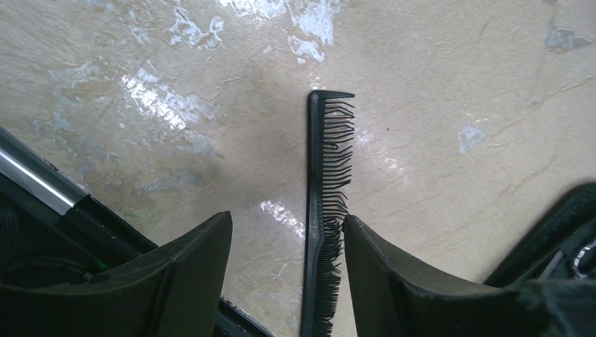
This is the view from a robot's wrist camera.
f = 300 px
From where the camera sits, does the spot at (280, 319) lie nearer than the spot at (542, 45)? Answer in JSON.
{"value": false}
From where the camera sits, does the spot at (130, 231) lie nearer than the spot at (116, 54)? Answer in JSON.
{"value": false}
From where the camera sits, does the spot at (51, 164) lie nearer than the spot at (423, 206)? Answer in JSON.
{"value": true}
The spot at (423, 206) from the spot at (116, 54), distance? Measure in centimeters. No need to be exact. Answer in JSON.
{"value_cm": 19}
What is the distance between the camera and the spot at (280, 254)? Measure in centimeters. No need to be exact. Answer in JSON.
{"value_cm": 19}
